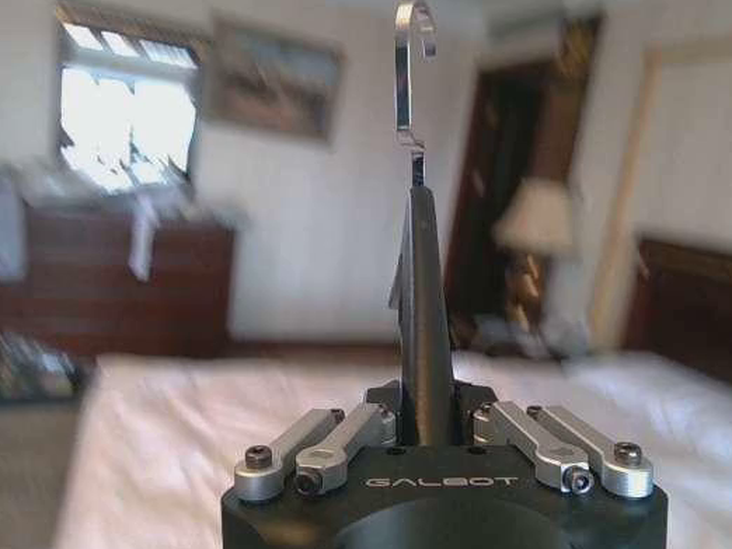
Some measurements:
**Question:** I want the one farther from the camera, the bed at pixel x=180, y=454 or point x=637, y=160.
**Answer:** Point x=637, y=160.

**Question:** I want the one farther from the camera, point x=262, y=167 or point x=206, y=527.
**Answer:** Point x=262, y=167.

**Question:** I want the one farther from the camera, point x=693, y=220 or point x=484, y=130.
**Answer:** Point x=484, y=130.

**Question:** I want the one farther from the camera, point x=462, y=23 or point x=147, y=388.
**Answer:** Point x=462, y=23.

**Question:** Straight-line distance, point x=637, y=160 to point x=484, y=130? Give it in meters.
**Answer:** About 1.46 m.

